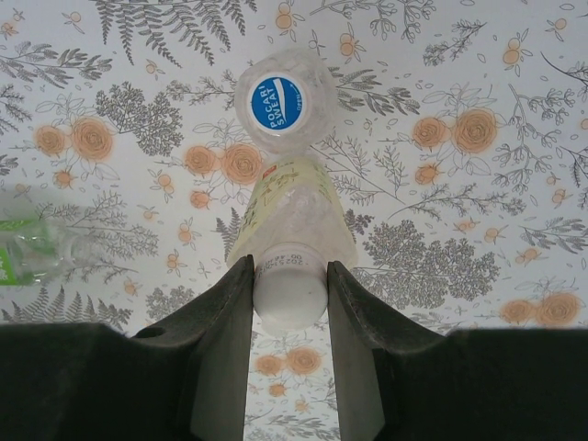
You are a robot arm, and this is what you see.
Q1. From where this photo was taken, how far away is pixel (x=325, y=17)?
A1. 30.2 cm.

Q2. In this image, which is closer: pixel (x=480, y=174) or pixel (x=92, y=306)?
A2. Pixel (x=480, y=174).

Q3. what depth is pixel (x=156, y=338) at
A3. 6.9 cm.

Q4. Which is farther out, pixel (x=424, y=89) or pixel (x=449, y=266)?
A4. Pixel (x=449, y=266).

